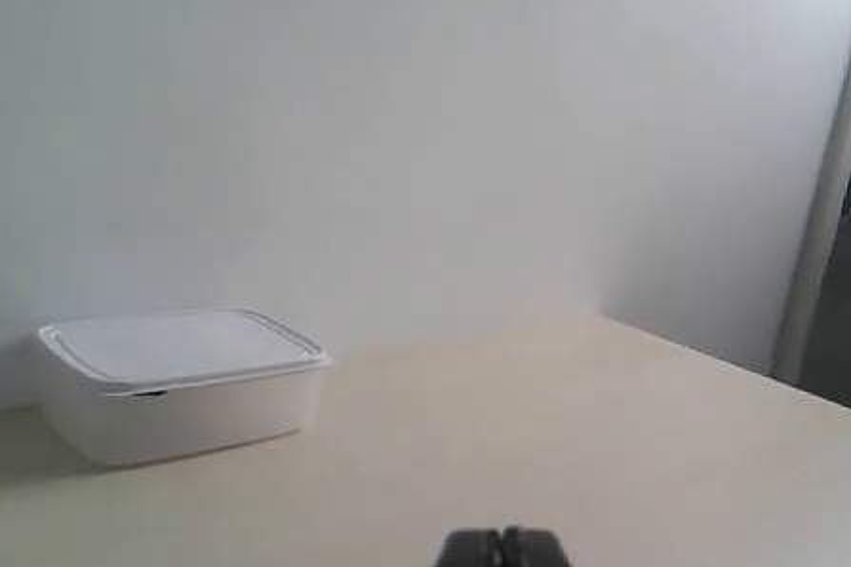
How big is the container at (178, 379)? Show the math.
Actual span ~ 19.6 cm
Edge pixels: (38, 398), (320, 375)
Span in the image = sqrt((320 - 38)**2 + (398 - 375)**2) = 283 px
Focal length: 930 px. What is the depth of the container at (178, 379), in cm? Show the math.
Distance from the camera = focal length * actual span / span in the image = 930 * 19.6 / 283 = 64.4 cm
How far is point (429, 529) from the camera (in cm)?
60.9
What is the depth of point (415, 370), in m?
0.892
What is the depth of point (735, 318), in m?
1.458
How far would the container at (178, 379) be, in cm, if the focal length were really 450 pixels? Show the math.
Distance from the camera = focal length * actual span / span in the image = 450 * 19.6 / 283 = 31.2 cm
